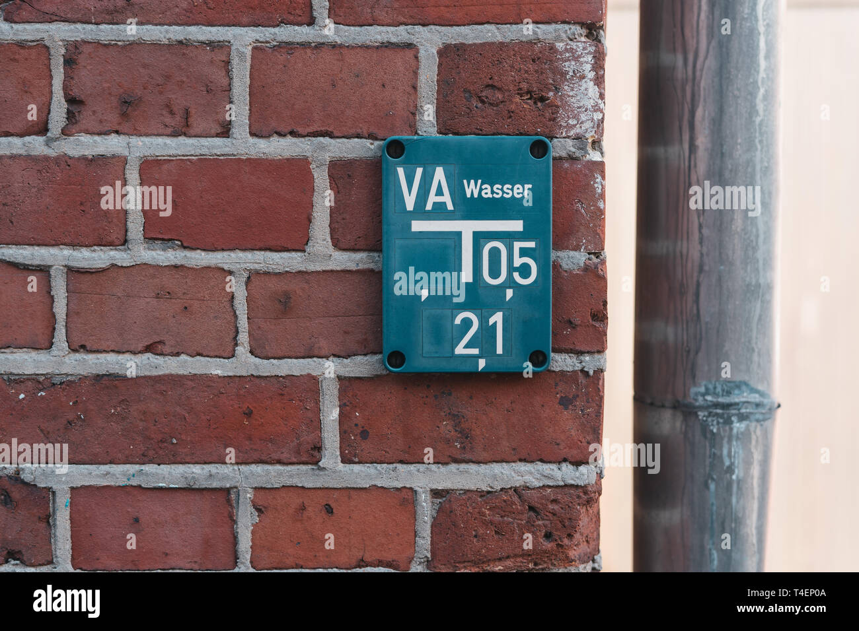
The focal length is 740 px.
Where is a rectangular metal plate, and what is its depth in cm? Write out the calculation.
Location: (466, 253)
Endpoints: (464, 371), (466, 136)
Apparent size = √((466 − 464)² + (371 − 136)²) = 235 px
Actual size ≈ 17.1 cm
Depth = focal length × actual size ÷ apparent size = 740 × 17.1 ÷ 235 = 53.8 cm
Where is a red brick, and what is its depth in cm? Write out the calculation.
Location: (469, 417)
Endpoints: (340, 420), (600, 414)
Apparent size = √((600 − 340)² + (420 − 414)²) = 260 px
Actual size ≈ 19.5 cm
Depth = focal length × actual size ÷ apparent size = 740 × 19.5 ÷ 260 = 55.5 cm
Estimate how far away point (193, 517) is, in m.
0.555
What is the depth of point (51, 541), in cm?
55.5
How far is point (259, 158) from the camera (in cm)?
54.5
